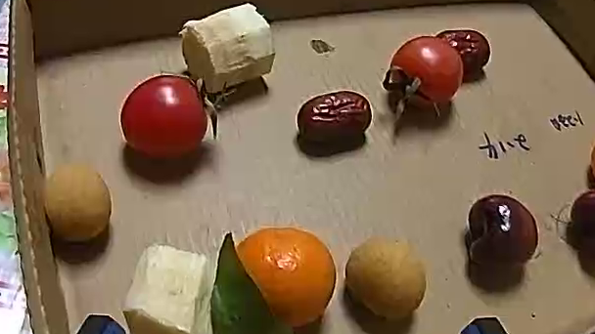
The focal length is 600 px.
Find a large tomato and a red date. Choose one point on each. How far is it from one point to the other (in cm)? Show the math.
Large tomato: at (161, 111), depth ≈ 21.6 cm
Red date: at (335, 116), depth ≈ 23.9 cm
Gap in the image plane ≈ 6.5 cm
Depth gap = 23.9 - 21.6 = 2.3 cm
Distance = sqrt(gap in the image plane^2 + depth gap^2) = sqrt(6.5^2 + 2.3^2) = 6.9 cm
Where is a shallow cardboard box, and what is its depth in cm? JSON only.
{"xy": [569, 72], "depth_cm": 30.7}
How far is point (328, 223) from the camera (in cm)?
22.6
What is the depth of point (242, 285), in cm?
16.9
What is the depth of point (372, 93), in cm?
27.2
